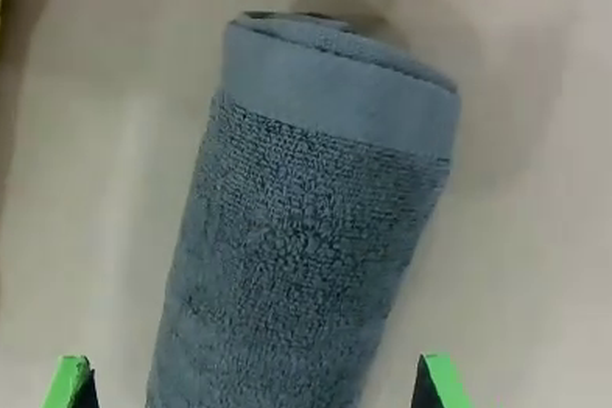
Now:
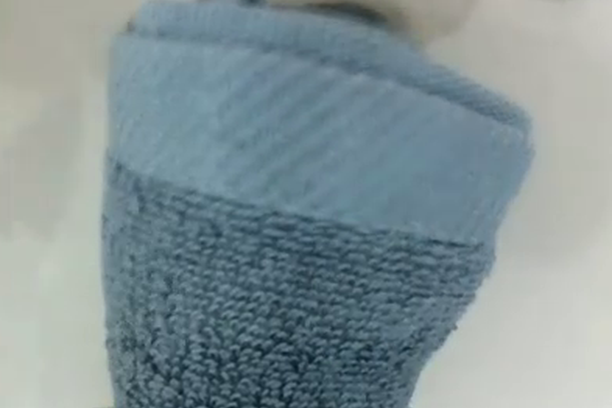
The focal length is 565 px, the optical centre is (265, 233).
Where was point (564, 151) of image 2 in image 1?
[480, 108]
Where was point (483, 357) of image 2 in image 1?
[434, 279]
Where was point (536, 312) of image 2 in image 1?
[475, 240]
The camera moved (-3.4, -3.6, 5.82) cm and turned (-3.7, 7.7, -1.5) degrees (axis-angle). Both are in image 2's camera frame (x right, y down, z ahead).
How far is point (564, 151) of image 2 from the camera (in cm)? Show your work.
Same point in image 1: (480, 108)
Lens distortion: too large to triangulate
Estimated depth: about 15.6 cm
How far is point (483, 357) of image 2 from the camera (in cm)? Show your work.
Same point in image 1: (434, 279)
Lens distortion: too large to triangulate
Estimated depth: about 17.7 cm
